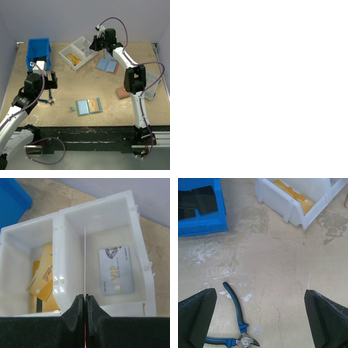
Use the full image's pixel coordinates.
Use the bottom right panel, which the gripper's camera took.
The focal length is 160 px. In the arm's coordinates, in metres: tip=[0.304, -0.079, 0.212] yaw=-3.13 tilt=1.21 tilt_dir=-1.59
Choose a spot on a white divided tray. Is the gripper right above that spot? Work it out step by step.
White divided tray: at (286, 205)
Where the gripper would land: (256, 312)
Error right in the image ≈ 0.063 m
Error up in the image ≈ 0.234 m
Image right, in the arm's axes = (cos(yaw), sin(yaw)) = (cos(-3.13), sin(-3.13)) = (-1.000, -0.012)
Image up, in the arm's axes = (-sin(yaw), cos(yaw)) = (0.012, -1.000)
Move = error right × image right + error up × image up = 0.063 × (-1.000, -0.012) + 0.234 × (0.012, -1.000) = (-0.060, -0.235) m
Goal = tip + move = (0.304, -0.079) + (-0.060, -0.235) = (0.244, -0.314) m
Distance to move = √((-0.060)² + (-0.235)²) = 0.243 m
Lined up (within 0.02 m)? 0.243 ≥ 0.02, so no
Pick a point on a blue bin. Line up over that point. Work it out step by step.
Blue bin: at (188, 227)
Where the gripper would land: (256, 312)
Error right in the image ≈ -0.148 m
Error up in the image ≈ 0.165 m
Image right, in the arm's axes = (cos(yaw), sin(yaw)) = (cos(-3.13), sin(-3.13)) = (-1.000, -0.012)
Image up, in the arm's axes = (-sin(yaw), cos(yaw)) = (0.012, -1.000)
Move = error right × image right + error up × image up = -0.148 × (-1.000, -0.012) + 0.165 × (0.012, -1.000) = (0.150, -0.163) m
Goal = tip + move = (0.304, -0.079) + (0.150, -0.163) = (0.454, -0.242) m
Distance to move = √(0.150² + (-0.163)²) = 0.222 m
Lined up already (within 0.02 m)? 0.222 ≥ 0.02, so no
